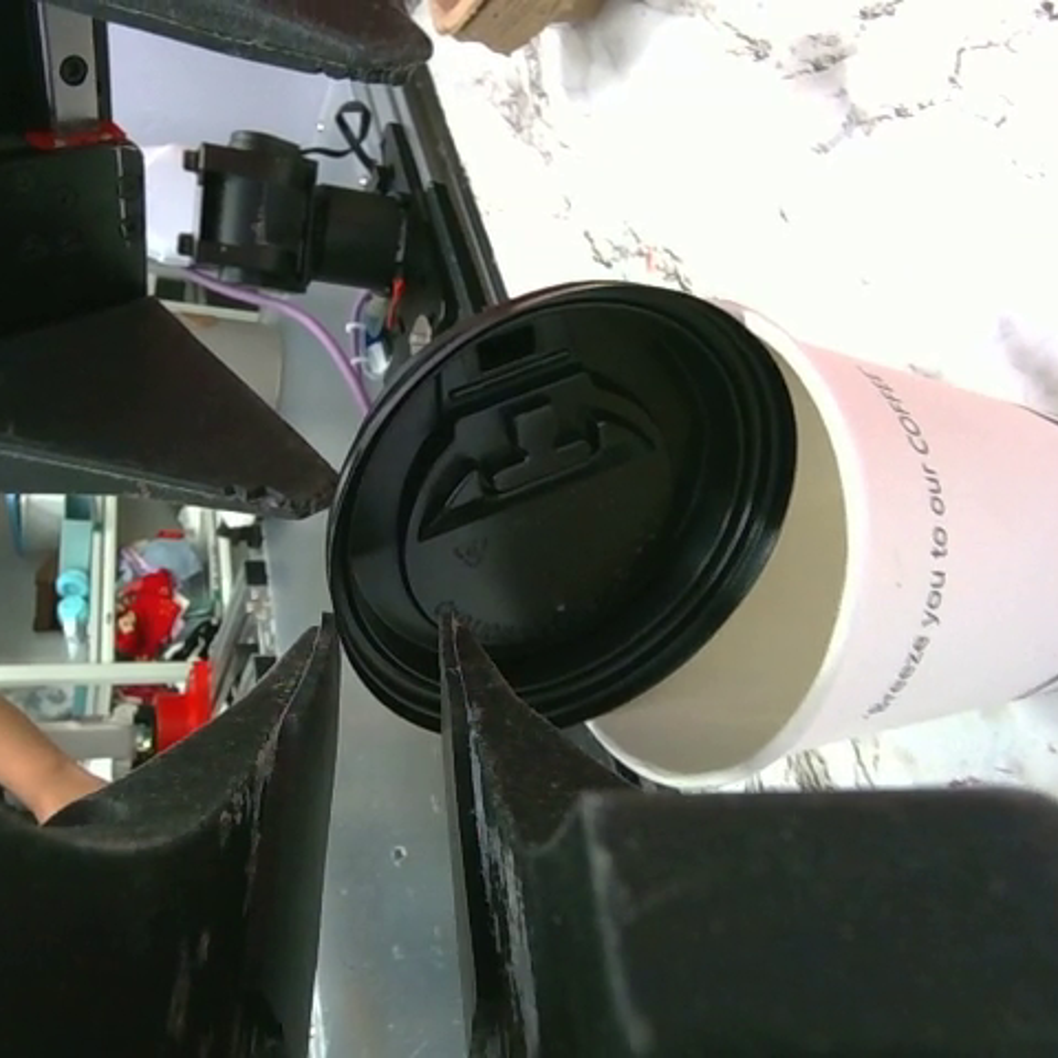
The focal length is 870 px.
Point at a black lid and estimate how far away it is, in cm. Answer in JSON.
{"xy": [567, 474], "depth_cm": 15.4}
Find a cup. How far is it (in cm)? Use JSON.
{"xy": [940, 578], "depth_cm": 13.7}
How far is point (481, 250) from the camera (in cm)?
48.8
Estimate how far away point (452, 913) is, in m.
0.494
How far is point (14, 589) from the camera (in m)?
2.351
